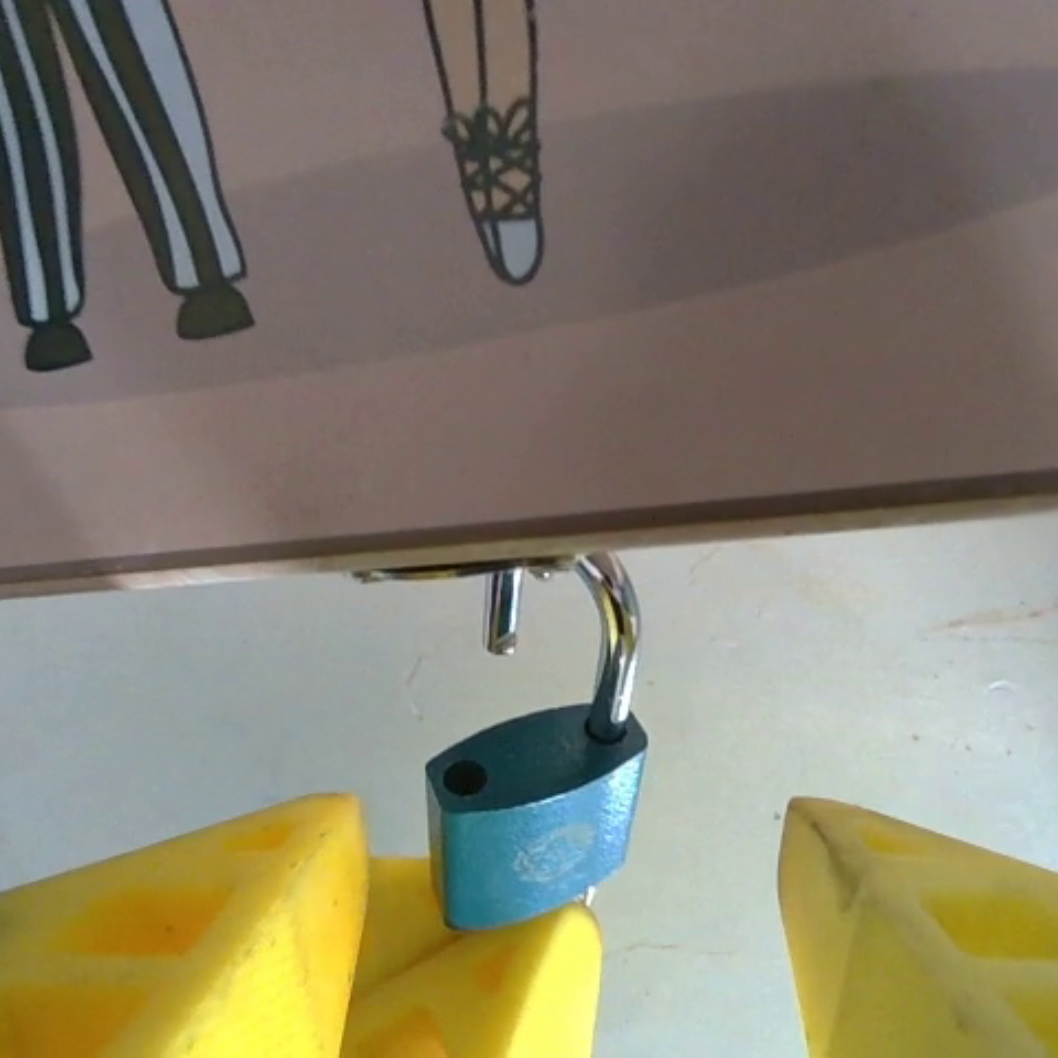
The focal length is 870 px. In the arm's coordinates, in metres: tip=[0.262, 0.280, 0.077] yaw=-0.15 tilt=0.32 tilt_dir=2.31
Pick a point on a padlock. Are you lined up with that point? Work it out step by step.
Padlock: pixel (534, 794)
Spot straight below the gripper: (590, 802)
Error right in the image ≈ -0.006 m
Error up in the image ≈ 0.002 m
Image right, in the arm's axes = (cos(yaw), sin(yaw)) = (cos(-0.15), sin(-0.15)) = (0.989, -0.149)
Image up, in the arm's axes = (-sin(yaw), cos(yaw)) = (0.149, 0.989)
Move = error right · image right + error up · image up = -0.006 · (0.989, -0.149) + 0.002 · (0.149, 0.989) = (-0.006, 0.003) m
New position = tip + move = (0.262, 0.280) + (-0.006, 0.003) = (0.256, 0.283) m
Length of the move = √((-0.006)² + 0.003²) = 0.007 m
Lined up (within 0.02 m)? 0.007 < 0.02, so yes
